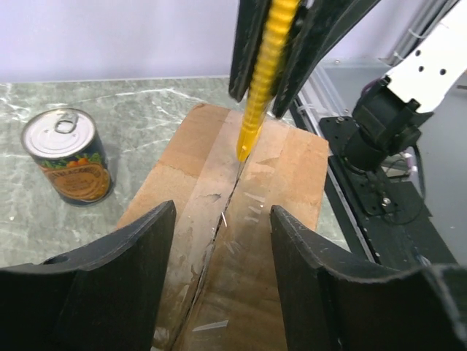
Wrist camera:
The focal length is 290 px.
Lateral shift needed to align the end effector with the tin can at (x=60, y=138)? 18.3 cm left
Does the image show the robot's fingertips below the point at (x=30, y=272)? No
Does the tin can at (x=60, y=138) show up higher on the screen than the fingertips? Yes
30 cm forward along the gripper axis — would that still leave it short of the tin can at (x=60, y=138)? No
